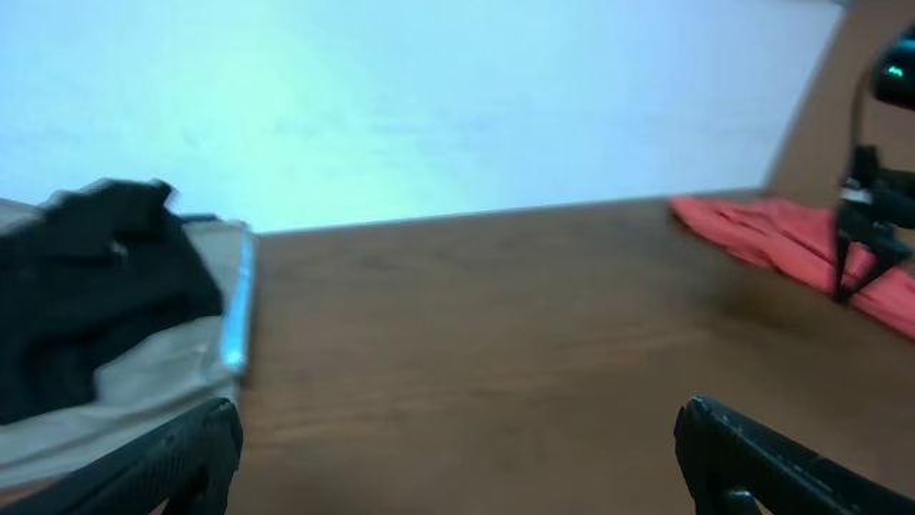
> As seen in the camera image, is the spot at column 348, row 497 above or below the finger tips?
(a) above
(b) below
(b) below
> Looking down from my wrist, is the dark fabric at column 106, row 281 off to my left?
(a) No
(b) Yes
(b) Yes
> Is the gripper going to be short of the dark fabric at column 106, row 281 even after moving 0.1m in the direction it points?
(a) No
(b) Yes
(b) Yes
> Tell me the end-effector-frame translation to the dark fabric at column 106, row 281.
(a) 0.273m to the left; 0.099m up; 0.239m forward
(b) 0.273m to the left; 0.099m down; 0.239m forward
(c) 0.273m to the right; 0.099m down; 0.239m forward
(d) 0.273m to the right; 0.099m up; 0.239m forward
(b) 0.273m to the left; 0.099m down; 0.239m forward
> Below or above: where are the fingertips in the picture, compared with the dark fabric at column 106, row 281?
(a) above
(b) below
(b) below
